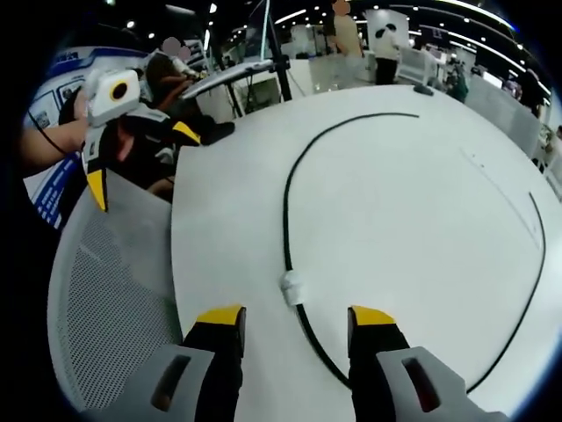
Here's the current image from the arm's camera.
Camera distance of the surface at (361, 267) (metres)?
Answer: 0.178 m.
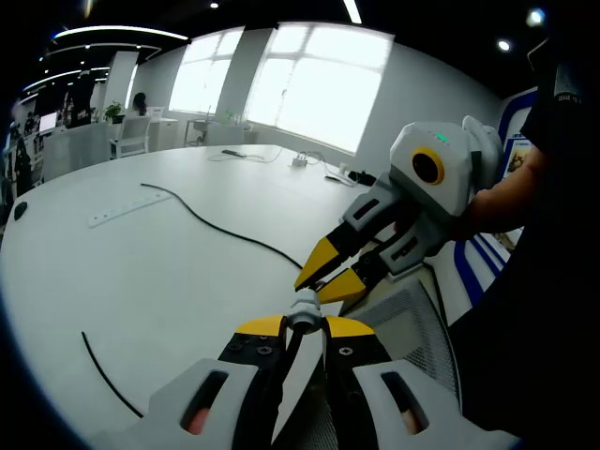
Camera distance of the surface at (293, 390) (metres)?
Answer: 0.203 m.
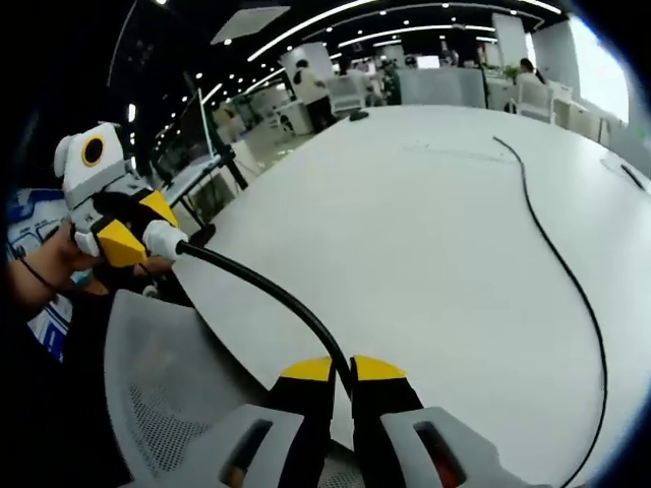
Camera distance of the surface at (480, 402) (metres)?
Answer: 0.126 m.
